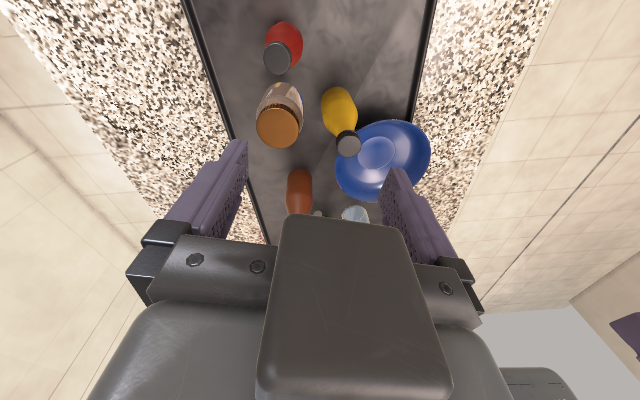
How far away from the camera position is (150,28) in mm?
324

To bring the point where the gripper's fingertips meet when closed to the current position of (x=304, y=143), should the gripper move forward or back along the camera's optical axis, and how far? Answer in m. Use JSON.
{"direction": "forward", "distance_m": 0.283}

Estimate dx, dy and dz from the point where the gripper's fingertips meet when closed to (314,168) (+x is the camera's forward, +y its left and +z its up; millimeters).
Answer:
(321, 11, 47)

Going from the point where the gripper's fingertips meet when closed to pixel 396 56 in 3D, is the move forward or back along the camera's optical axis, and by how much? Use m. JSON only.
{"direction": "forward", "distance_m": 0.194}

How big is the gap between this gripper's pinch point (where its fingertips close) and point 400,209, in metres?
0.061

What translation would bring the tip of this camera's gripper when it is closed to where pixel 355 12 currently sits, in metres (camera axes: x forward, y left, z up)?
(0.157, -0.051, 0.241)

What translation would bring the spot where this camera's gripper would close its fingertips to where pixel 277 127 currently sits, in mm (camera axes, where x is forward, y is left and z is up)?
(146, 56, 78)

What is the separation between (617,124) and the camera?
4.724 ft

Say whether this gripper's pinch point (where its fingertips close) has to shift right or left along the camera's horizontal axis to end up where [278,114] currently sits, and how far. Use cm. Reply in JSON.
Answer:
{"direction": "left", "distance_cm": 5.3}

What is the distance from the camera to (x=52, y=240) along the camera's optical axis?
1415mm

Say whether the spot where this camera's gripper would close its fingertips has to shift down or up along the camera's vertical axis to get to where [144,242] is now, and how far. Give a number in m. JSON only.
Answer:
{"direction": "down", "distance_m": 0.034}

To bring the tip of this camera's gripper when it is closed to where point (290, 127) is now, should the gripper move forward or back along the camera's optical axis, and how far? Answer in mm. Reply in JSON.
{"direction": "forward", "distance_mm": 147}

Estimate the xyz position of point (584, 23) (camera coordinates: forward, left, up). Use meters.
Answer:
(1.085, -1.272, 0.849)

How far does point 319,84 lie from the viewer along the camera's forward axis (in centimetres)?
37.2

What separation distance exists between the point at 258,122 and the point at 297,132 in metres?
0.053

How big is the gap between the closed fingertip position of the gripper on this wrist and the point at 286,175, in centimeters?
33.9

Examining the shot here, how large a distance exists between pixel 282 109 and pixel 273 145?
0.053m

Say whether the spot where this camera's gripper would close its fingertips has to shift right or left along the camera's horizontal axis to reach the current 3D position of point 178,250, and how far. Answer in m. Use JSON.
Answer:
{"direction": "left", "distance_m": 0.040}

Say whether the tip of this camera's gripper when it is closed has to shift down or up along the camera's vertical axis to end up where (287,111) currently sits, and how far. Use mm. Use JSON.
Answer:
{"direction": "up", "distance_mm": 94}

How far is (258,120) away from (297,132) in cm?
5.3
